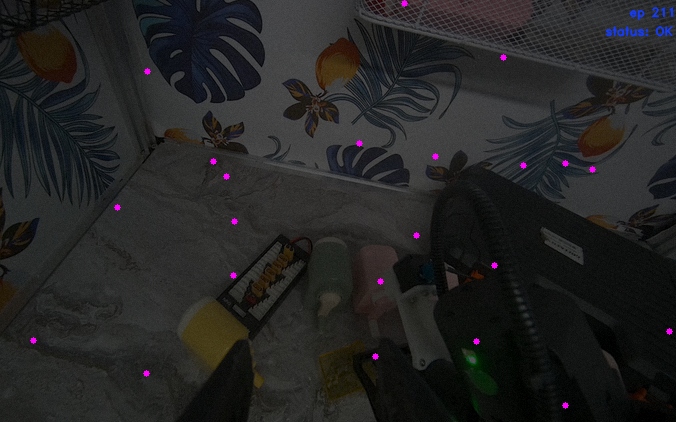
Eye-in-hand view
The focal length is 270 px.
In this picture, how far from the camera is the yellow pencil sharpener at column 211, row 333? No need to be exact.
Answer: The z-distance from the camera to the yellow pencil sharpener at column 211, row 333 is 26 centimetres.
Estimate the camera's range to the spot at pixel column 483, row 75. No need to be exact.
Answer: The camera's distance to the spot at pixel column 483, row 75 comes out to 48 centimetres.
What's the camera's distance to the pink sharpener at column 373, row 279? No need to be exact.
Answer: From where the picture was taken, the pink sharpener at column 373, row 279 is about 35 centimetres away.
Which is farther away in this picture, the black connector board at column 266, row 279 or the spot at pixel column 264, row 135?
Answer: Of the two, the black connector board at column 266, row 279 and the spot at pixel column 264, row 135, the farther is the spot at pixel column 264, row 135.
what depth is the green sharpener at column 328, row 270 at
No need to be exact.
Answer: The green sharpener at column 328, row 270 is at a depth of 34 centimetres.
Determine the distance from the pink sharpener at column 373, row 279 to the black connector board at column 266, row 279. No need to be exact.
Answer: The estimated distance from the black connector board at column 266, row 279 to the pink sharpener at column 373, row 279 is 15 centimetres.
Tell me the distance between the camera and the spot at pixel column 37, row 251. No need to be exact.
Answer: The spot at pixel column 37, row 251 has a depth from the camera of 36 centimetres.
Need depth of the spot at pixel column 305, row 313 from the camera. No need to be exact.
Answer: Measured from the camera, the spot at pixel column 305, row 313 is 38 centimetres away.
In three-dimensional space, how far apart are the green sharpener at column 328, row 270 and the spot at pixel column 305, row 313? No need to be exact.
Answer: In the real scene, the green sharpener at column 328, row 270 and the spot at pixel column 305, row 313 are separated by 9 centimetres, point to point.
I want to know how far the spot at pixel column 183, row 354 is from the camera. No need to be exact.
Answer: The camera depth at the spot at pixel column 183, row 354 is 31 centimetres.
